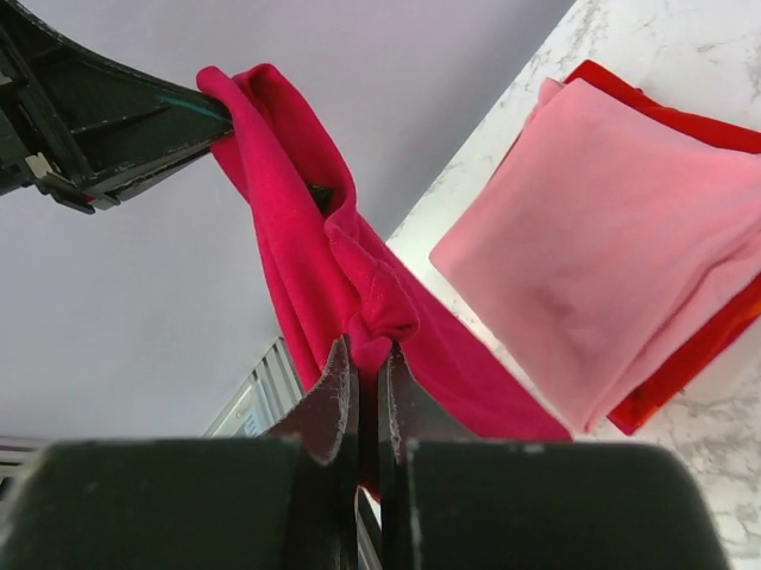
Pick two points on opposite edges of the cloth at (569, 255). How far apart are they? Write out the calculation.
Actual size ≈ 19.4 cm
Opposite edges: (491, 329), (694, 139)
Size in the image = √((694 - 491)² + (329 - 139)²) = 278 px
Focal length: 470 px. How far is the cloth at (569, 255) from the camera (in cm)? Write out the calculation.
Distance from the camera = focal length · actual size / size in the image = 470 · 19.4 / 278 = 32.8 cm
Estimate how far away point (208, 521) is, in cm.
3.0
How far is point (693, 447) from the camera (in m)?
0.322
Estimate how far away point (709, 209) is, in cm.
28.1
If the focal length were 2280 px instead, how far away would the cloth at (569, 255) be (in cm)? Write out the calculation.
Distance from the camera = focal length · actual size / size in the image = 2280 · 19.4 / 278 = 159.1 cm
